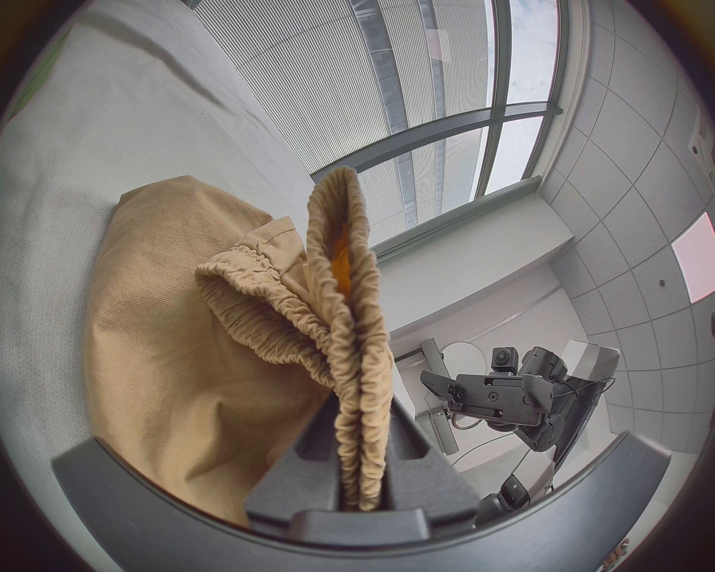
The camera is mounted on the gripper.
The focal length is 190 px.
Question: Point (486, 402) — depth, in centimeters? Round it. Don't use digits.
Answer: seventeen centimetres

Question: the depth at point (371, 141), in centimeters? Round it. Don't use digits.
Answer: one hundred thirteen centimetres

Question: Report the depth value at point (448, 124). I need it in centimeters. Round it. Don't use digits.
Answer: one hundred six centimetres

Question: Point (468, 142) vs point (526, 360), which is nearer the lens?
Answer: point (526, 360)

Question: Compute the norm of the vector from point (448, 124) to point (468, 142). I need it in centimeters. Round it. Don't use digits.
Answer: thirty-nine centimetres

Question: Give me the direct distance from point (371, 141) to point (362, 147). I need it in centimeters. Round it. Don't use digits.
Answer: eight centimetres

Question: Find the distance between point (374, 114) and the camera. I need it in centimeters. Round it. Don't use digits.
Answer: ninety-six centimetres

